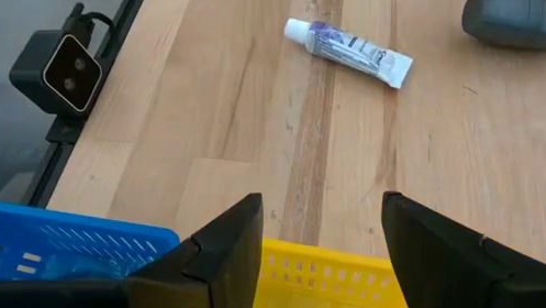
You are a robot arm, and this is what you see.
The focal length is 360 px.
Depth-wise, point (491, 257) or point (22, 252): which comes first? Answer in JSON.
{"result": "point (491, 257)"}
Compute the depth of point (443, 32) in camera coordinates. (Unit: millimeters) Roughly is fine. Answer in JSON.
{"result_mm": 288}
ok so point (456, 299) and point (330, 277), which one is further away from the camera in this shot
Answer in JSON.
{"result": "point (330, 277)"}
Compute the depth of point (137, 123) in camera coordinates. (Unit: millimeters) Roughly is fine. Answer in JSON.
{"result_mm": 270}
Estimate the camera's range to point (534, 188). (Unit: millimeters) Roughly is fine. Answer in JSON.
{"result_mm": 224}
